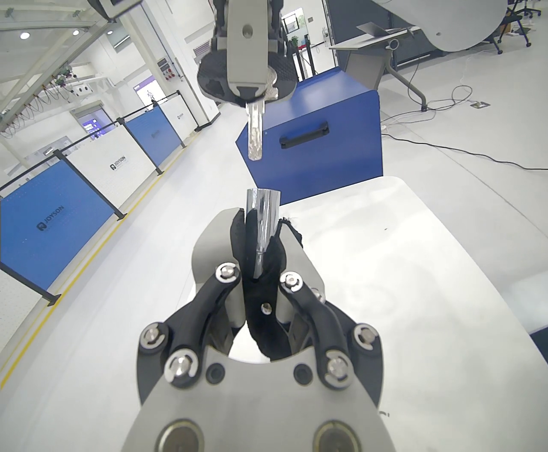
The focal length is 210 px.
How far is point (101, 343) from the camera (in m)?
1.378
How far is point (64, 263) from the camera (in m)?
2.357
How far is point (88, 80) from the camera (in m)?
4.472
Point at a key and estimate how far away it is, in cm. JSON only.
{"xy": [255, 108], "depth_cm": 11.5}
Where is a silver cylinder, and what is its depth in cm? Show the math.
Position in the image: (261, 200)
Edge pixels: (258, 276), (264, 188)
Span in pixels = √((264 - 258)² + (276 - 188)²) = 88 px
Actual span ≈ 4.9 cm
Depth = focal length · actual span / span in pixels = 210 · 4.9 / 88 = 11.7 cm
